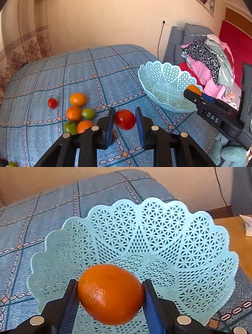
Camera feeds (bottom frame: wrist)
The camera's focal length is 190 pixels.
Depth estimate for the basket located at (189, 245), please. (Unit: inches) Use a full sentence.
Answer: Seen from the camera, the basket located at (189, 245) lies at a depth of 9 in.
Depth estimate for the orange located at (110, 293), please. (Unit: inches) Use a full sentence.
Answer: Seen from the camera, the orange located at (110, 293) lies at a depth of 4 in.
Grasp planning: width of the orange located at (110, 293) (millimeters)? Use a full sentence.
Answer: Edge to edge, the orange located at (110, 293) spans 40 mm.
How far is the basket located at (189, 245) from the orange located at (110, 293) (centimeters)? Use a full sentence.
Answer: A string stretched from the basket located at (189, 245) to the orange located at (110, 293) would measure 16 cm.
